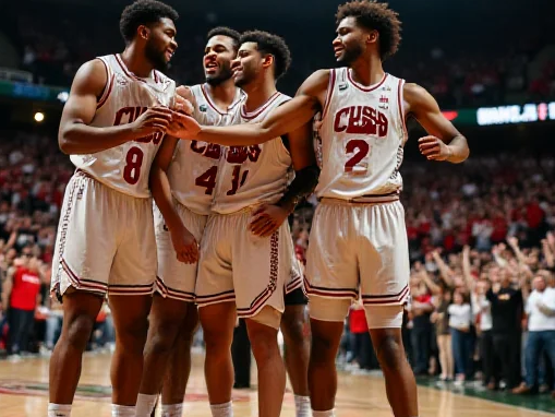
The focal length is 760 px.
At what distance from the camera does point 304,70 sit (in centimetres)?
2619

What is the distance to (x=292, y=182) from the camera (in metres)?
4.27

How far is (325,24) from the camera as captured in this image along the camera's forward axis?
27.6m

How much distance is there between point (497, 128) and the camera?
22382mm

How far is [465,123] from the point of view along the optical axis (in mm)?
22079

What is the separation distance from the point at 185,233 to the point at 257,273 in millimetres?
443

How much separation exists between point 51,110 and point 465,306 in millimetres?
15723

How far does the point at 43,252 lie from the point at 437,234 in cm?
985

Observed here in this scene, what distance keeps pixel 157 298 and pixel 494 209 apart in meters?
16.7

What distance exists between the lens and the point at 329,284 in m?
3.99

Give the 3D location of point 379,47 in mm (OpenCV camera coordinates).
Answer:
(582, -915, 4329)

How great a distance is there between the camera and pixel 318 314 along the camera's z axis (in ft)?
13.3

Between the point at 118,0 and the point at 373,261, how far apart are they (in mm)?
24058

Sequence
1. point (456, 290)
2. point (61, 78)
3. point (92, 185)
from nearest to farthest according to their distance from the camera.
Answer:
point (92, 185) < point (456, 290) < point (61, 78)

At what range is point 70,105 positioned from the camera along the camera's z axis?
12.1 ft

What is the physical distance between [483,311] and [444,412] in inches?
159

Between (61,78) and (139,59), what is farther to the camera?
(61,78)

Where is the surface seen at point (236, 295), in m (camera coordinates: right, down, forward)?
(-0.22, 0.47, 4.11)

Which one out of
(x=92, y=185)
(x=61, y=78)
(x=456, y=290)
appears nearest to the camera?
(x=92, y=185)

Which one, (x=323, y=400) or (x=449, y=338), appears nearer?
(x=323, y=400)

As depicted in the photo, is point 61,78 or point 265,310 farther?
point 61,78

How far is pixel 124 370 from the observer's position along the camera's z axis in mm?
3761

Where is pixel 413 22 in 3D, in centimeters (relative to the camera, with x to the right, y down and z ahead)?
(485, -662, 2713)
